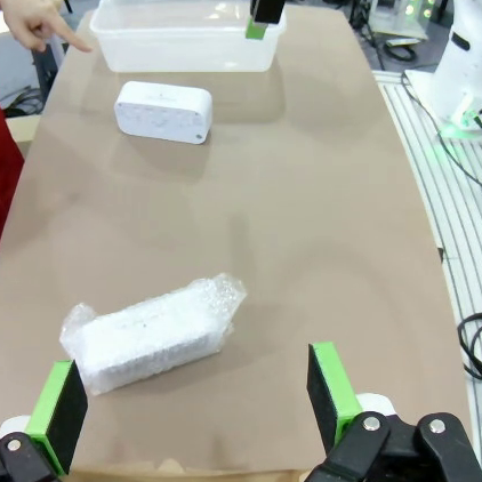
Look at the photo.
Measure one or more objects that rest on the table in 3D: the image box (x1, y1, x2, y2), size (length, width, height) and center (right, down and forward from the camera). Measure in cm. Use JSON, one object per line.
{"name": "bubble wrapped white box", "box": [61, 274, 247, 394], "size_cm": [17.7, 7.5, 8.4], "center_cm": [-8.2, 9.6, 40.9]}
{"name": "white rectangular box", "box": [114, 81, 212, 144], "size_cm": [13.7, 5.0, 7.2], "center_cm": [-10.7, -18.3, 58.1]}

